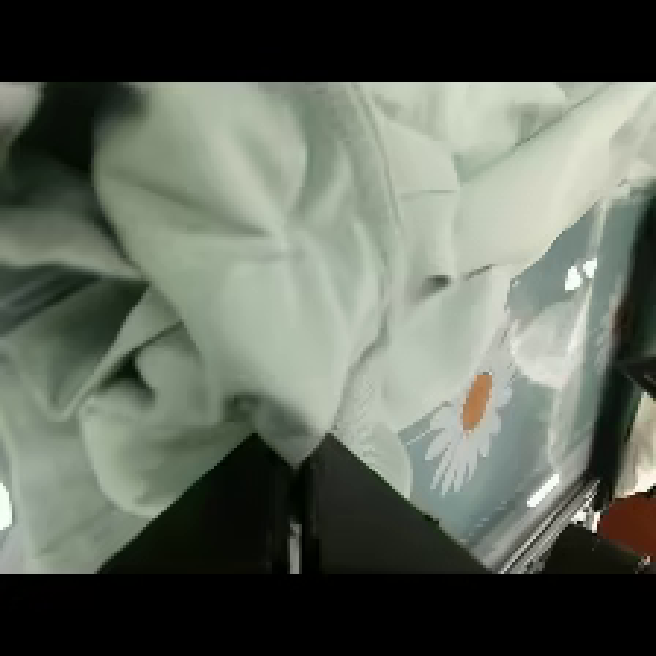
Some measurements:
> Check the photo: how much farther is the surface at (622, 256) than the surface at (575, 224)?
Roughly 12.4 cm.
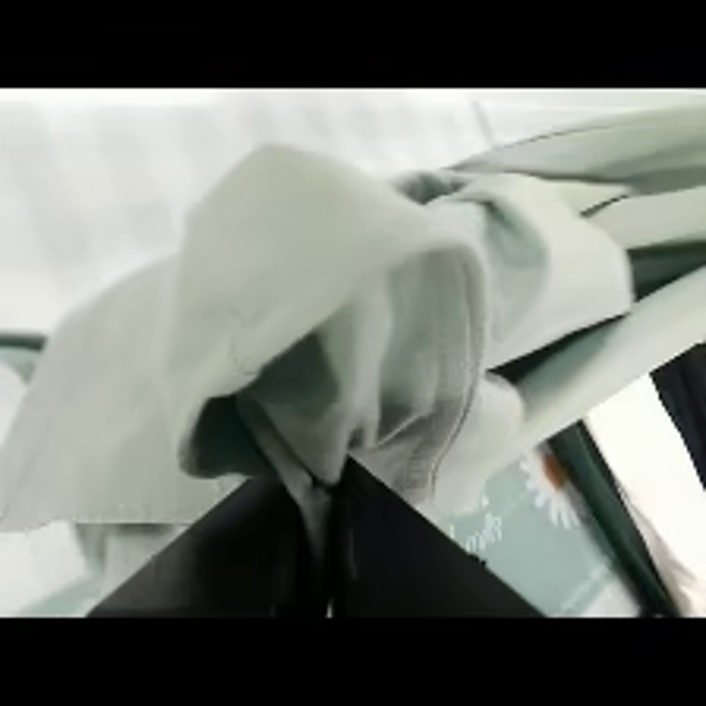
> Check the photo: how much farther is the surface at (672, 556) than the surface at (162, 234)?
Roughly 25.5 cm.
